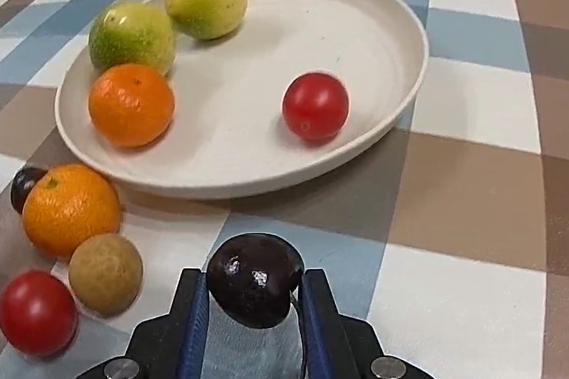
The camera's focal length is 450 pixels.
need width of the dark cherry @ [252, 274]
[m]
About 0.023 metres, judging by the image.
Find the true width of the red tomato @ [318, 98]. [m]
Just about 0.029 metres.
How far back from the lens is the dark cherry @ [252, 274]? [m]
The depth is 0.115 metres.
